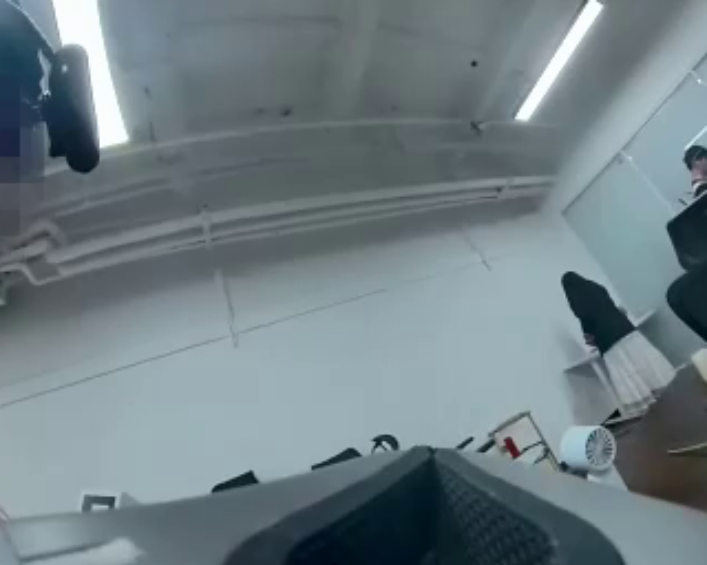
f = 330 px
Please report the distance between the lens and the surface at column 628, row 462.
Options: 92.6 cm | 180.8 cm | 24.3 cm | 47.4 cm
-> 47.4 cm
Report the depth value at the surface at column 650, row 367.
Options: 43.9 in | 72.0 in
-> 72.0 in
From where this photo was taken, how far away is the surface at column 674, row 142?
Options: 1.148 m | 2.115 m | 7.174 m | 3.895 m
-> 2.115 m
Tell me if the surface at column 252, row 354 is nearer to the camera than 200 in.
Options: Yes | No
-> Yes
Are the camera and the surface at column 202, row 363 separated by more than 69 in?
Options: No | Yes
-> Yes
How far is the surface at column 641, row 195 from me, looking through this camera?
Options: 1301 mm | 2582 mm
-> 2582 mm
